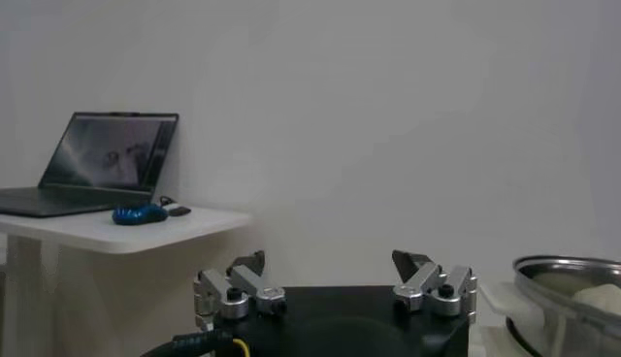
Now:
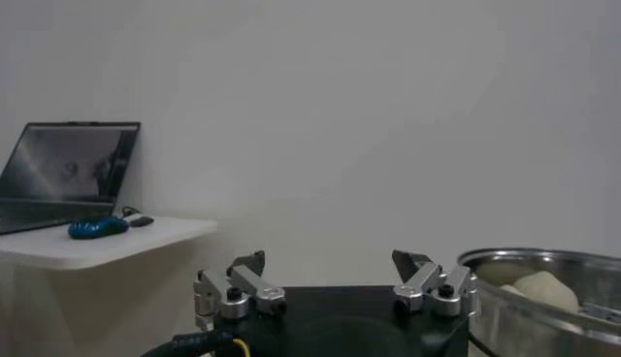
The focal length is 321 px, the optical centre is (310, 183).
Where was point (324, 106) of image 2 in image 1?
[364, 100]
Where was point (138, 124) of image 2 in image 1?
[176, 116]
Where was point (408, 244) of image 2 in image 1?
[447, 247]
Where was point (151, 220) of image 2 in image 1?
[188, 210]
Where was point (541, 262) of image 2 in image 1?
[608, 274]
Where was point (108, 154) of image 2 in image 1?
[147, 144]
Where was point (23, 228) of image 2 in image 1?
[70, 212]
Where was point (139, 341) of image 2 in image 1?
[170, 329]
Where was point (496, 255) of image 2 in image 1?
[555, 263]
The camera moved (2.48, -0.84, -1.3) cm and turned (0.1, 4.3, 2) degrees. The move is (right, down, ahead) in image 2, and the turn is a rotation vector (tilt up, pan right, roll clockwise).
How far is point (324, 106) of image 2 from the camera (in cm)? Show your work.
Match in image 1: (364, 100)
Lens distortion: small
Without the rotation = (364, 100) rotated by (-0.1, -4.3, -2) degrees = (337, 100)
Parallax in x = 337 - 324 = 13 px
Pixels from centre = 337 - 310 = 27 px
Depth = (focal length * move right - pixels from centre * move ahead) / parallax = (321 * 2.48 - 27 * (-1.3)) / 13 = (796.08 - (-35.1)) / 13 = 831.18 / 13 = 63.9 cm
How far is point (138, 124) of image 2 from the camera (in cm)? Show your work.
Match in image 1: (176, 116)
Lens distortion: small
Without the rotation = (176, 116) rotated by (-0.1, -4.3, -2) degrees = (144, 120)
Parallax in x = 144 - 138 = 6 px, too small to triangulate
Depth by eye ~ 71.2 cm
